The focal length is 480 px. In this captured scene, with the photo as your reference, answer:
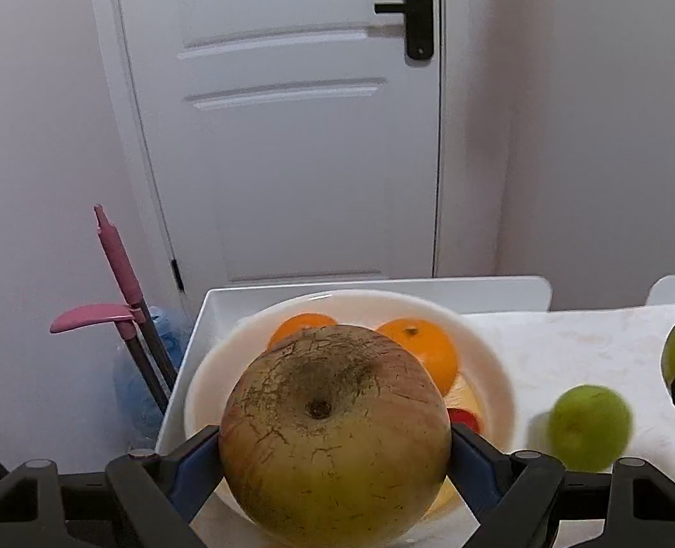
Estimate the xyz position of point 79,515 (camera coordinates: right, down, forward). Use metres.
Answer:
(-0.055, 0.049, 0.080)

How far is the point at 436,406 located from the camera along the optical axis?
12.6 cm

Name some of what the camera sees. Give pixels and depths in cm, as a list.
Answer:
- white door [292,74]: 108.4 cm
- white bowl [496,380]: 28.5 cm
- large yellow-brown russet apple [335,441]: 11.3 cm
- smaller green fruit [590,426]: 23.0 cm
- pink mop [119,278]: 46.1 cm

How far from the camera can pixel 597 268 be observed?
2.542ft

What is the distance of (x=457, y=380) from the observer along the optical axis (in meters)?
0.311

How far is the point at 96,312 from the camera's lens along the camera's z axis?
47.9cm

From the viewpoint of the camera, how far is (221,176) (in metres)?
1.226

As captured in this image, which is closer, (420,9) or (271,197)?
(420,9)

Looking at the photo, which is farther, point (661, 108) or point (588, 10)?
point (588, 10)

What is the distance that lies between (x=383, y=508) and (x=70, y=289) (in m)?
0.976

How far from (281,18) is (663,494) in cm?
115.4

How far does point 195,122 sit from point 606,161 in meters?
0.938

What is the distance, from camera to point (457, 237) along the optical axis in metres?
1.335

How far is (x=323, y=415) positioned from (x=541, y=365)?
0.852ft

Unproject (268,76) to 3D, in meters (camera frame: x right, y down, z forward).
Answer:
(-0.166, -0.483, 1.084)

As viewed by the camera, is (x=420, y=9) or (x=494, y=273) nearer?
(x=420, y=9)

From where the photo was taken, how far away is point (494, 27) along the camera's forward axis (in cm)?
100.5

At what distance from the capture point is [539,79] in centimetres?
93.5
